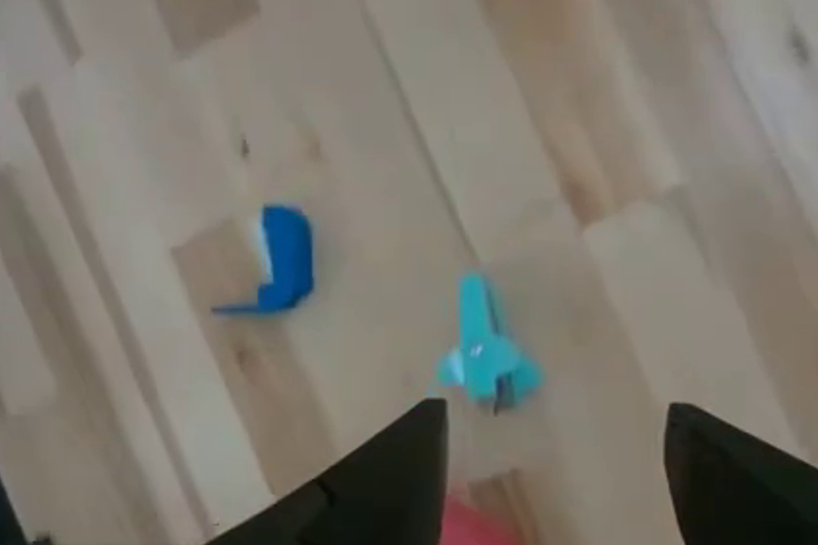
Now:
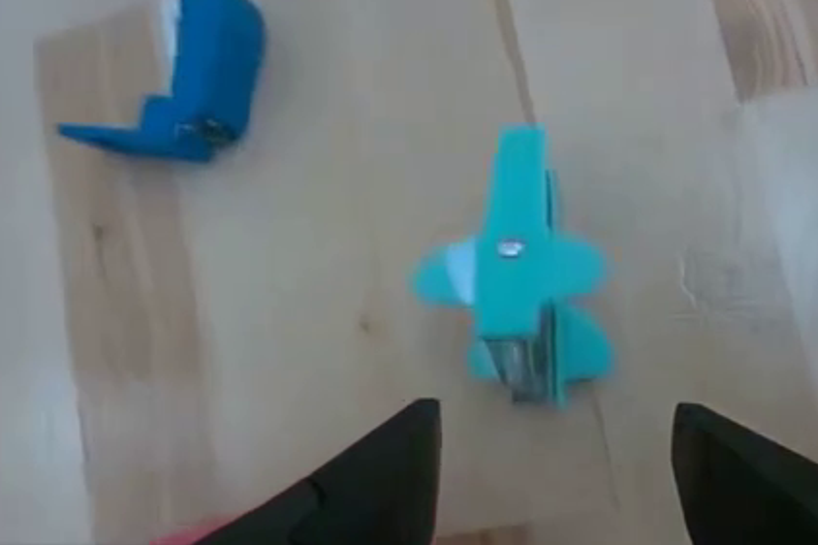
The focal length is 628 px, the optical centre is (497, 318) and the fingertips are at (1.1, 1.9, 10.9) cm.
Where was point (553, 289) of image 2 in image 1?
[500, 369]
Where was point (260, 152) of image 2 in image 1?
[328, 304]
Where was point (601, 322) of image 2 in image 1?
[532, 360]
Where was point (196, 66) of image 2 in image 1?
[283, 263]
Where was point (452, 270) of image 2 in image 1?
[452, 368]
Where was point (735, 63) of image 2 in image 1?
[574, 207]
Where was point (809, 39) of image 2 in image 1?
[607, 187]
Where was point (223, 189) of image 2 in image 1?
[311, 329]
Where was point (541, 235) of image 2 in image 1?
[490, 339]
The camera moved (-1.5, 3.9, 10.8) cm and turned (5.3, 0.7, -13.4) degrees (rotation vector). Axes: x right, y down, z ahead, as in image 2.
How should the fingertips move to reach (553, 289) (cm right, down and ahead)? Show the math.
Same point in image 1: (500, 369)
Lens distortion: small
Without the rotation = (500, 369) rotated by (-5.3, -0.7, 13.4) degrees = (474, 426)
Shift in y = 426 − 289 = 137 px
Pixels from centre = 426 − 318 = 108 px
Depth = (focal length × move down − pixels from centre × move ahead) ÷ shift = (628 × 3.9 − 108 × 10.8) ÷ 137 = (2449.2 − 1166.4) ÷ 137 = 1282.8 ÷ 137 = 9.4 cm
Right of the camera = (x − centre x) × depth ÷ focal length = (553 − 497) × 9.4 ÷ 628 = 0.8 cm
Down from the camera = (y − centre y) × depth ÷ focal length = (289 − 318) × 9.4 ÷ 628 = -0.4 cm
Offset = (right, down, depth) − fingertips = (0.8, -0.4, 9.4) − (1.1, 1.9, 10.9) = (-0.3, -2.3, -1.5) cm
Between the fingers? no
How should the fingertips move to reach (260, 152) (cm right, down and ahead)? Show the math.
Same point in image 1: (328, 304)
Lens distortion: small
Without the rotation = (328, 304) rotated by (-5.3, -0.7, 13.4) degrees = (321, 322)
Shift in y = 322 − 152 = 170 px
Pixels from centre = 322 − 318 = 4 px
Depth = (focal length × move down − pixels from centre × move ahead) ÷ shift = (628 × 3.9 − 4 × 10.8) ÷ 170 = (2449.2 − 43.2) ÷ 170 = 2406 ÷ 170 = 14.2 cm
Right of the camera = (x − centre x) × depth ÷ focal length = (260 − 497) × 14.2 ÷ 628 = -5.4 cm
Down from the camera = (y − centre y) × depth ÷ focal length = (152 − 318) × 14.2 ÷ 628 = -3.8 cm
Offset = (right, down, depth) − fingertips = (-5.4, -3.8, 14.2) − (1.1, 1.9, 10.9) = (-6.5, -5.7, 3.3) cm
Between the fingers? no
